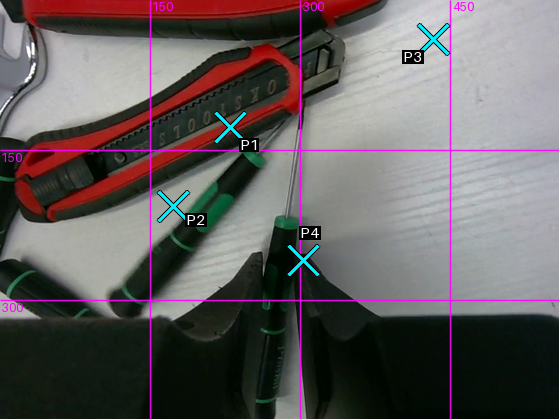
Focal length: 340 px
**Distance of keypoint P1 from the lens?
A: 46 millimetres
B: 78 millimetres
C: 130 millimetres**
C

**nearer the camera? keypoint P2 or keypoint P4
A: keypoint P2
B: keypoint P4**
B

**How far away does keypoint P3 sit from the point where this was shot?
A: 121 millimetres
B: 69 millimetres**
A

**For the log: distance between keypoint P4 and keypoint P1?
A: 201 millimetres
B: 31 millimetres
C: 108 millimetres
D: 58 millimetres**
D

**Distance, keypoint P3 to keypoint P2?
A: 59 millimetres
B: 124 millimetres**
B

